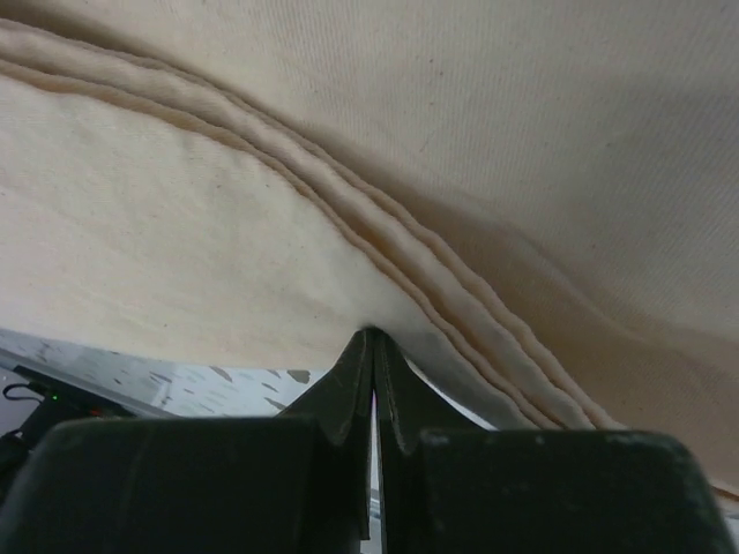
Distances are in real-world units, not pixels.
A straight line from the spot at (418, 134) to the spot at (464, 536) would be 7.3 cm long.
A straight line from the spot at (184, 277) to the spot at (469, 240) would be 9.2 cm long.
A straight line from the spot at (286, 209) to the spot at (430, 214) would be 3.3 cm long.
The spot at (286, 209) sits 10.5 cm from the camera.
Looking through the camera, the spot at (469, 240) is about 10.3 cm away.
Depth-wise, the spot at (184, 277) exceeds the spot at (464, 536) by 11.5 cm.
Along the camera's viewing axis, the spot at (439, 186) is 9.5 cm out.
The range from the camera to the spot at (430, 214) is 10.1 cm.
